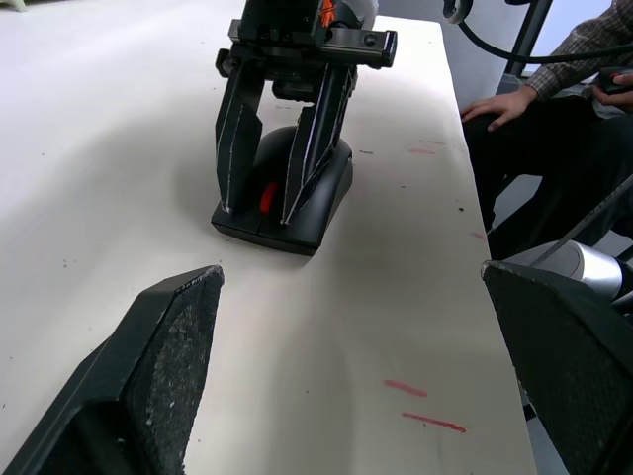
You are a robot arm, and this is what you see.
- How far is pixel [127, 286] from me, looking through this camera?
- It's roughly 6.7 in from the lens.
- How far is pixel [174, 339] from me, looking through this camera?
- It's roughly 2.8 in from the lens.
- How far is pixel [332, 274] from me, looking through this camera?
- It's roughly 7.3 in from the lens.
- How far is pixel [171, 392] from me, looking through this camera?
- It's roughly 2.7 in from the lens.
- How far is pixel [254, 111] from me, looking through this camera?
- It's roughly 7.9 in from the lens.
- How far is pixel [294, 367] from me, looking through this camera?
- It's roughly 5.7 in from the lens.
